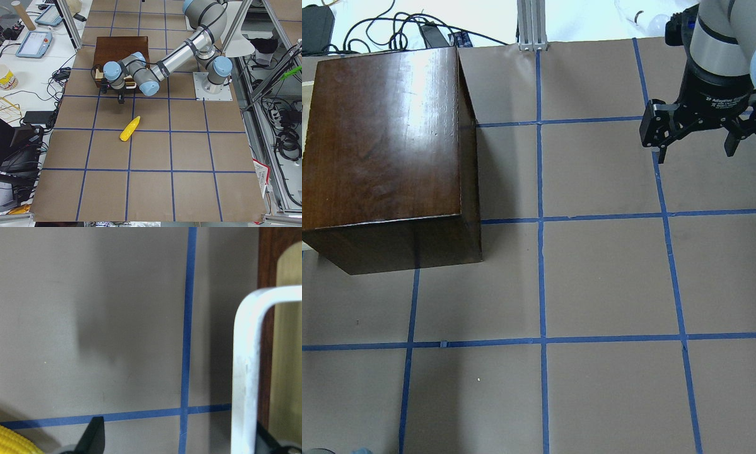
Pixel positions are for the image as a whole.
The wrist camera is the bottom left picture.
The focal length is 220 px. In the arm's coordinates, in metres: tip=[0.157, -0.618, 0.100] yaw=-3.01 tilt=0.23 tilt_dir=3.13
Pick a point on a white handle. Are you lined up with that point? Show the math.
White handle: pixel (245, 368)
Spot straight below the gripper: (143, 376)
Error right in the picture: about 0.044 m
Error up in the picture: about 0.042 m
Picture right, in the arm's axes = (cos(yaw), sin(yaw)) = (cos(-3.01), sin(-3.01)) = (-0.991, -0.131)
Picture up, in the arm's axes = (-sin(yaw), cos(yaw)) = (0.131, -0.991)
Move = error right * picture right + error up * picture up = 0.044 * (-0.991, -0.131) + 0.042 * (0.131, -0.991) = (-0.038, -0.047) m
Goal = tip + move = (0.157, -0.618) + (-0.038, -0.047) = (0.119, -0.665) m
Length of the move = sqrt((-0.038)^2 + (-0.047)^2) = 0.060 m
Lined up (within 0.02 m)? 0.060 >= 0.02, so no
